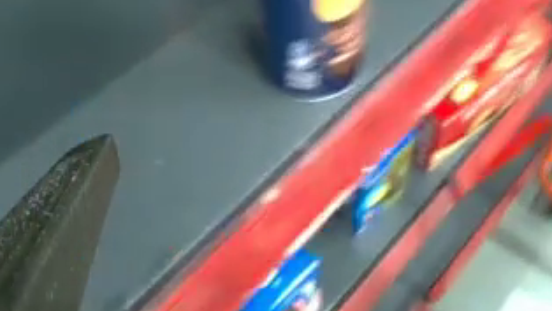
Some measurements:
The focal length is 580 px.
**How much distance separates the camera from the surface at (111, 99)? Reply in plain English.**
The distance between the lens and the surface at (111, 99) is 35.6 centimetres.

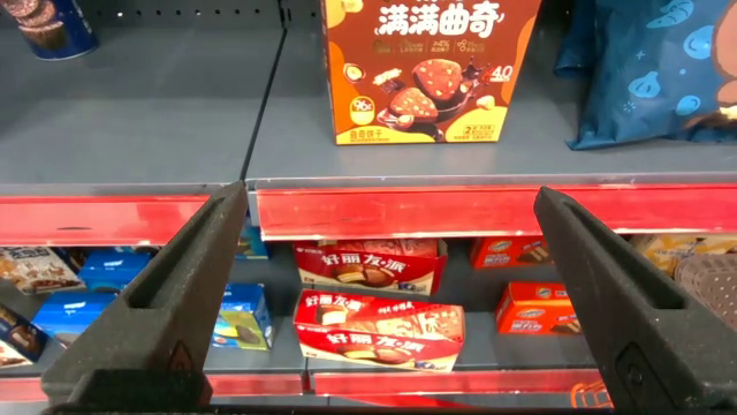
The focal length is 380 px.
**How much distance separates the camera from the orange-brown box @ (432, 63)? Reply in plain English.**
The distance between the lens and the orange-brown box @ (432, 63) is 26.0 centimetres.

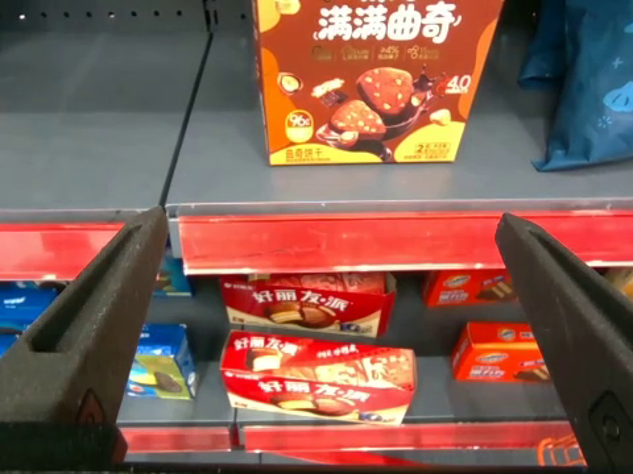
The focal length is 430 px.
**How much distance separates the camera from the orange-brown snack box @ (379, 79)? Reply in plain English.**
The distance between the lens and the orange-brown snack box @ (379, 79) is 26.5 centimetres.

